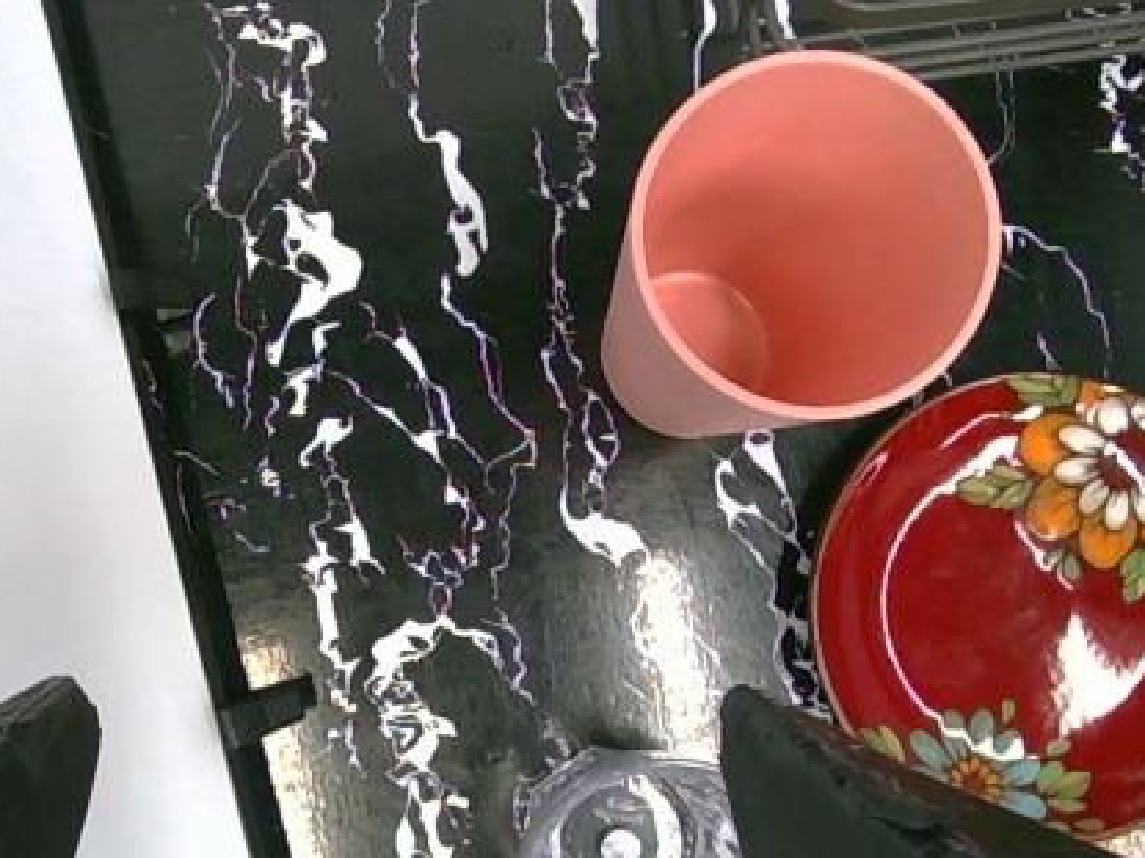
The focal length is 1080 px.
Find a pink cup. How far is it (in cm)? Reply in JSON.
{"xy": [812, 235], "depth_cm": 31.8}
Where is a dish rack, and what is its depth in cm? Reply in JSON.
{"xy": [1104, 1], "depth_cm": 38.1}
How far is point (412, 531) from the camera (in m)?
0.377
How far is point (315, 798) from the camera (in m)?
0.374
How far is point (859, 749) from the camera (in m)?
0.117
